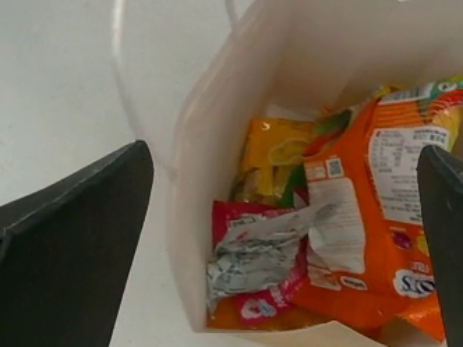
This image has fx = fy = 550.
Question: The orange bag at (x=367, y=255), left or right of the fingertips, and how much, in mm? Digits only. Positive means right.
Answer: +44

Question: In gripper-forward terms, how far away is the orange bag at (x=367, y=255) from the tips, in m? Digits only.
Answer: 0.058

